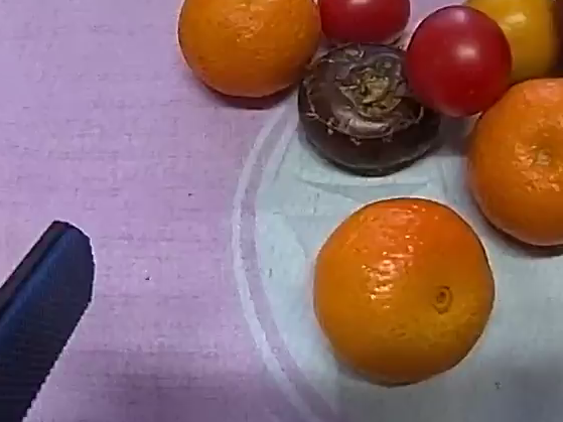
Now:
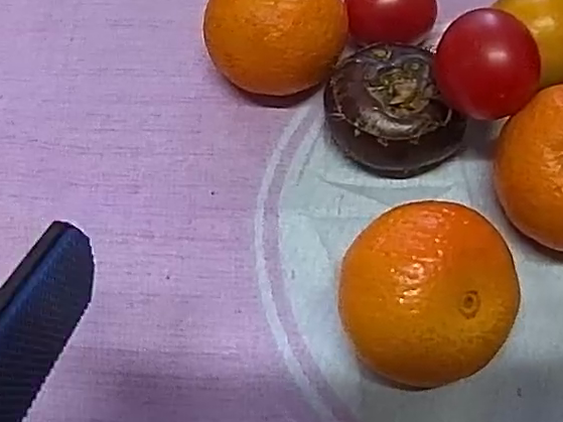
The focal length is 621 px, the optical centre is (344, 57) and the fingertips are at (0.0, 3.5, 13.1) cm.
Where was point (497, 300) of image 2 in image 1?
[470, 295]
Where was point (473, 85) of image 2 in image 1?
[444, 82]
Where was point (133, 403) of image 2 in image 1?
[118, 403]
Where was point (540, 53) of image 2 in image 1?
[510, 49]
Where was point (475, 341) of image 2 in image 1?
[449, 336]
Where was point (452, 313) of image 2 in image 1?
[424, 308]
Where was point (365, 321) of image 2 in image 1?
[338, 318]
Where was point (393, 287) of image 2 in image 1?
[365, 283]
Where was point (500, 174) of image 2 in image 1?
[473, 170]
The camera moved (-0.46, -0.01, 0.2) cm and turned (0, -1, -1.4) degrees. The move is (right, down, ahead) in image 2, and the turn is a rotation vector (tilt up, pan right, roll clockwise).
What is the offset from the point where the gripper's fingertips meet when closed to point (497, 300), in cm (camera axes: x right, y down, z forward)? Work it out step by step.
Match in image 1: (470, 295)
Lens distortion: too large to triangulate
Estimated depth ≈ 12.7 cm
Right of the camera ≈ 3.4 cm
Down from the camera ≈ 5.4 cm
From the fingertips = (right, down, depth) - fingertips = (3.4, 5.4, 12.7) - (0.0, 3.5, 13.1) = (3.4, 1.9, -0.4) cm
Would the fingertips close on that exact spot? maybe
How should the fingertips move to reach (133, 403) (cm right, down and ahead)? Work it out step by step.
Match in image 1: (118, 403)
Lens distortion: too large to triangulate
Estimated depth ≈ 12.7 cm
Right of the camera ≈ -5.1 cm
Down from the camera ≈ 8.4 cm
From the fingertips = (right, down, depth) - fingertips = (-5.1, 8.4, 12.7) - (0.0, 3.5, 13.1) = (-5.1, 4.9, -0.4) cm
Would the fingertips close on that exact spot? no
